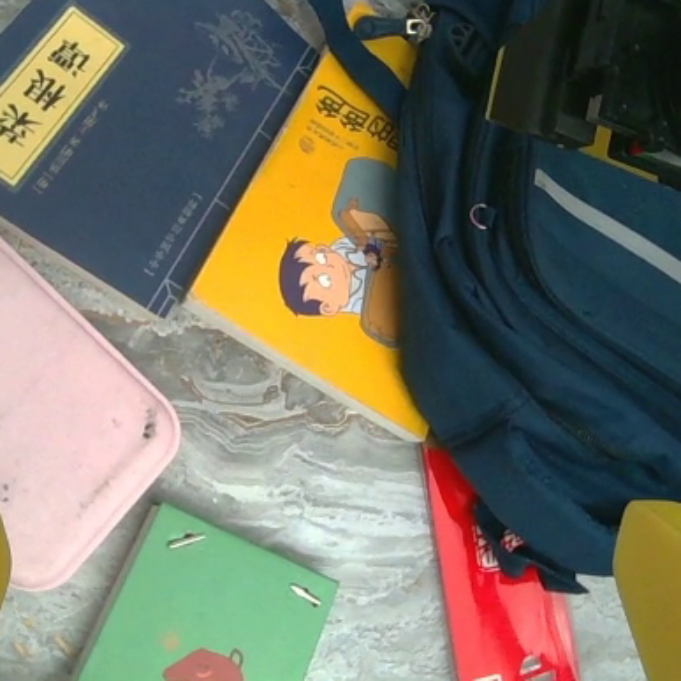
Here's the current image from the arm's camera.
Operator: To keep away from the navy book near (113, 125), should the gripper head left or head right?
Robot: Right.
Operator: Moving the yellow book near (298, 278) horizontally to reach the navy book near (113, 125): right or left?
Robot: Left.
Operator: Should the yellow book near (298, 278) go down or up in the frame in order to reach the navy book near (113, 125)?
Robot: Up.
